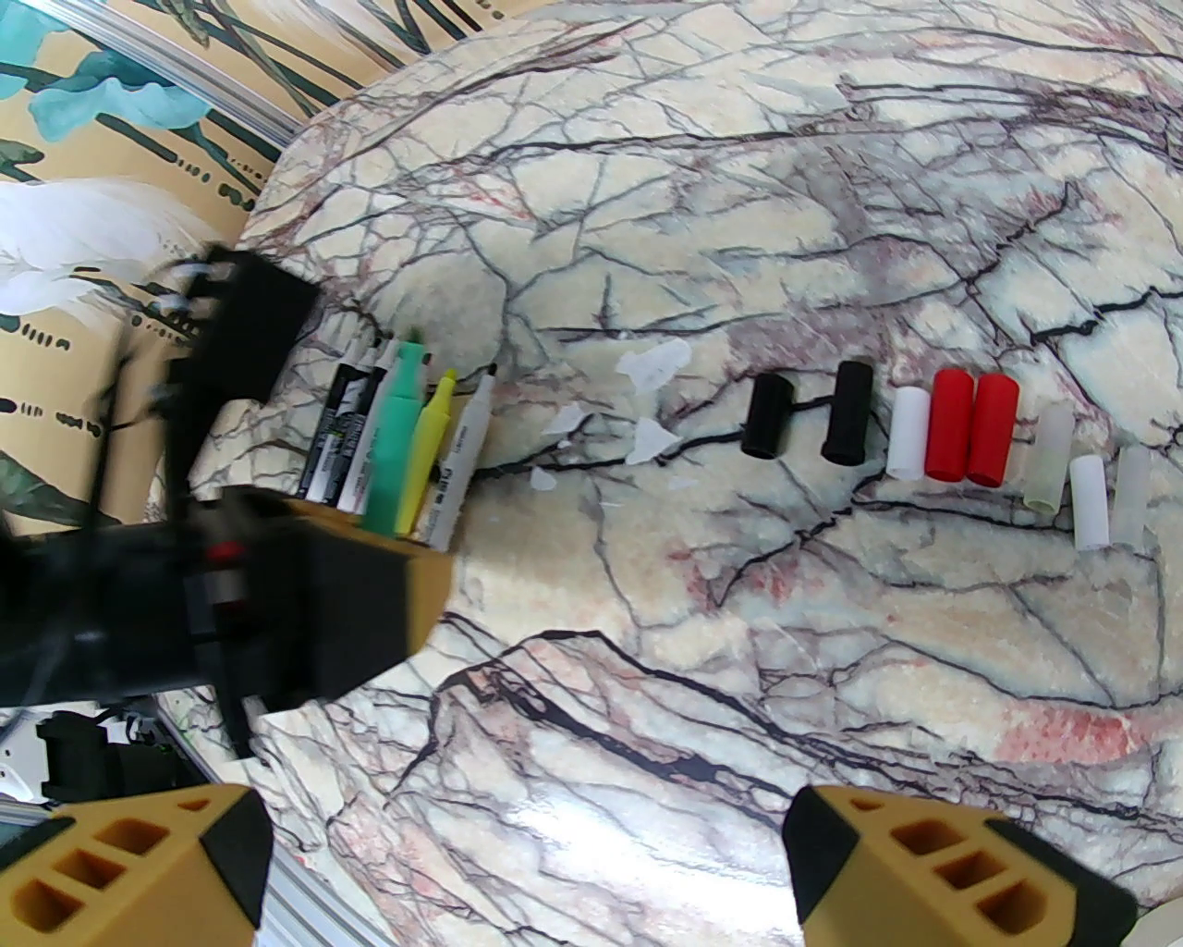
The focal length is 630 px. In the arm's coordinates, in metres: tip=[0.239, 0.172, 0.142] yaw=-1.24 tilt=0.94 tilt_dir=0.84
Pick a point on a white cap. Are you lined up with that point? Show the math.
White cap: pixel (908, 432)
Spot straight below the gripper: (764, 711)
Offset right in the image ≈ 0.066 m
Offset up in the image ≈ 0.090 m
Image right, in the arm's axes = (cos(yaw), sin(yaw)) = (cos(-1.24), sin(-1.24)) = (0.325, -0.946)
Image up, in the arm's axes = (-sin(yaw), cos(yaw)) = (0.946, 0.325)
Move = offset right × image right + offset up × image up = 0.066 × (0.325, -0.946) + 0.090 × (0.946, 0.325) = (0.107, -0.033) m
Goal = tip + move = (0.239, 0.172) + (0.107, -0.033) = (0.346, 0.139) m
Distance to move = √(0.107² + (-0.033)²) = 0.112 m
Lined up (within 0.02 m)? 0.112 ≥ 0.02, so no
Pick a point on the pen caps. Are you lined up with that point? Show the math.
Pen caps: pixel (952, 424)
Spot straight below the gripper: (764, 711)
Offset right in the image ≈ 0.083 m
Offset up in the image ≈ 0.090 m
Image right, in the arm's axes = (cos(yaw), sin(yaw)) = (cos(-1.24), sin(-1.24)) = (0.325, -0.946)
Image up, in the arm's axes = (-sin(yaw), cos(yaw)) = (0.946, 0.325)
Move = offset right × image right + offset up × image up = 0.083 × (0.325, -0.946) + 0.090 × (0.946, 0.325) = (0.112, -0.049) m
Goal = tip + move = (0.239, 0.172) + (0.112, -0.049) = (0.351, 0.123) m
Distance to move = √(0.112² + (-0.049)²) = 0.122 m
Lined up (within 0.02 m)? 0.122 ≥ 0.02, so no
